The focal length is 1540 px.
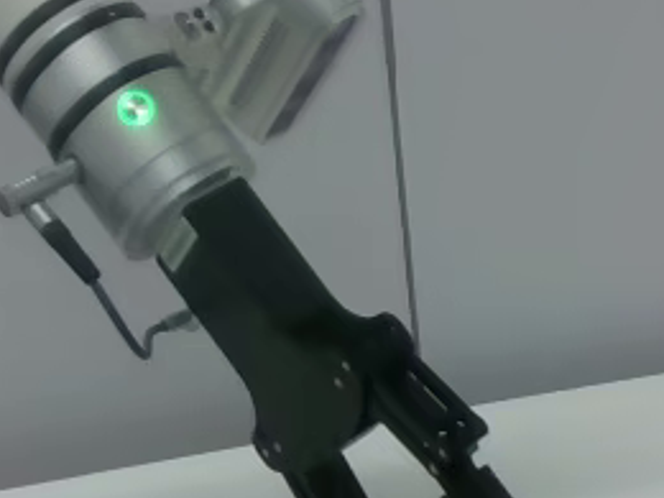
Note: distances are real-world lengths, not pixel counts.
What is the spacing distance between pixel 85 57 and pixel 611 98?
0.422 metres

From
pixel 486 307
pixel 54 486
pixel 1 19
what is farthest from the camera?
pixel 486 307

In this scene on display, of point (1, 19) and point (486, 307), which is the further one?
point (486, 307)

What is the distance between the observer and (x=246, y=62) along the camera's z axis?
0.592 metres

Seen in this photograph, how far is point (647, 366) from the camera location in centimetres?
92.6

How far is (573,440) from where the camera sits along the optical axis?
2.554 feet

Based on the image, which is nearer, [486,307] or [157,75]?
[157,75]

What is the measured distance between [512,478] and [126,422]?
0.231 m

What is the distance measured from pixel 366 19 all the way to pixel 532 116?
110mm

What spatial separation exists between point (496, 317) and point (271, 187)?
0.505 ft

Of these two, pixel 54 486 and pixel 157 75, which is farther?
pixel 54 486

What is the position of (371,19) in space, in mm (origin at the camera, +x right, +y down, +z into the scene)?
(21, -125, 857)

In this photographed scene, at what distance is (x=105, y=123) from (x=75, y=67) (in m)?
0.023

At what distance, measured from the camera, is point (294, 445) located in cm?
54.9

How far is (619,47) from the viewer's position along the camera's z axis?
2.913 feet

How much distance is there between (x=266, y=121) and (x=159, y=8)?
241 millimetres

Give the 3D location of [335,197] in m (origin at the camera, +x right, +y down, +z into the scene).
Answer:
(0.002, -0.029, 0.869)

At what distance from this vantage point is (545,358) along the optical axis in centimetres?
91.1

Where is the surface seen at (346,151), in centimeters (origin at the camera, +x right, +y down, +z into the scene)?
(0.8, -5.4, 86.7)

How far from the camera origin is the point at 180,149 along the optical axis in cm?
54.6

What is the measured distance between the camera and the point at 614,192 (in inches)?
35.53

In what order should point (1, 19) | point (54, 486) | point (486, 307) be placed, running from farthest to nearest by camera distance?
point (486, 307)
point (54, 486)
point (1, 19)

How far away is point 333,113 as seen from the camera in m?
0.861
